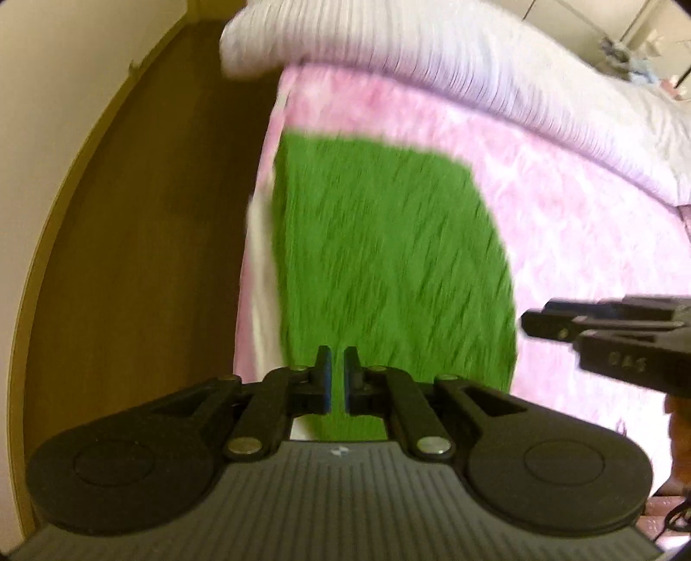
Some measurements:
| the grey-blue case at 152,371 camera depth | Grey-blue case not visible. |
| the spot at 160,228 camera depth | 36.7 in. |
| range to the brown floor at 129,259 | 34.3 in. |
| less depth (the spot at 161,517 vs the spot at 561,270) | The spot at 161,517. |
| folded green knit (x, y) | 388,268 |
